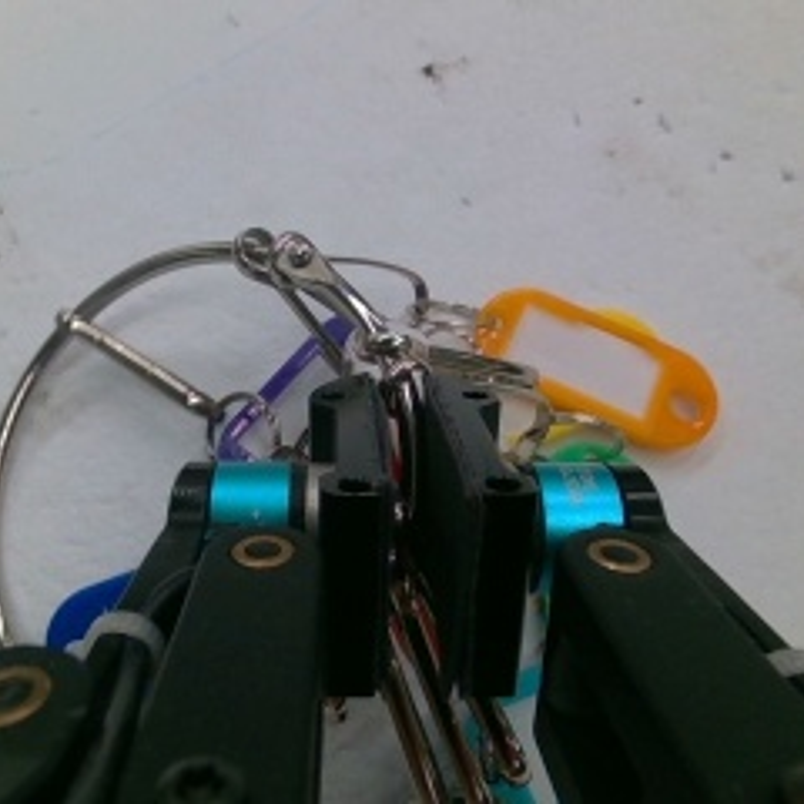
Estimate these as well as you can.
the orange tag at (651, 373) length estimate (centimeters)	5.0
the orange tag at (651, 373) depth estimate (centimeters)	14.6
